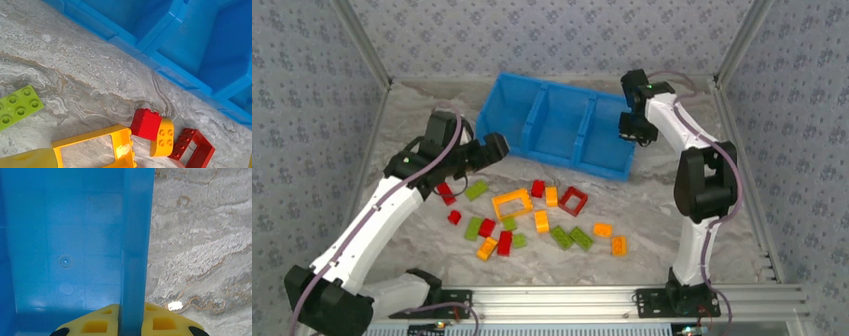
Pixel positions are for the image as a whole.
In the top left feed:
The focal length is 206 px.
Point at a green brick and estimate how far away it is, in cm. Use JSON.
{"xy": [8, 110], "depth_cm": 22.6}
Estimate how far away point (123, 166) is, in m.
0.294
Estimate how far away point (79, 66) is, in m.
0.291
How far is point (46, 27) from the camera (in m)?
0.273
